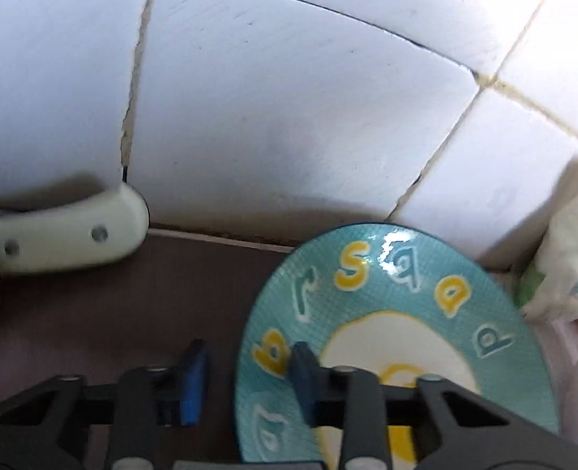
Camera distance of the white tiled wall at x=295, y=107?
154 millimetres
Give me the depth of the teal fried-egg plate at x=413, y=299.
204 millimetres
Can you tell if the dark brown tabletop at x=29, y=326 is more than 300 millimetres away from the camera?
no
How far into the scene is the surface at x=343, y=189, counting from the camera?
193 millimetres
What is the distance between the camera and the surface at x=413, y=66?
144 millimetres
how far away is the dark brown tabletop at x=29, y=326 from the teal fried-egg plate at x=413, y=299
185 millimetres
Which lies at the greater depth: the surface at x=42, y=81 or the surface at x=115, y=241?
the surface at x=115, y=241
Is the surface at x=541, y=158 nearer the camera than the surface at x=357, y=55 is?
no
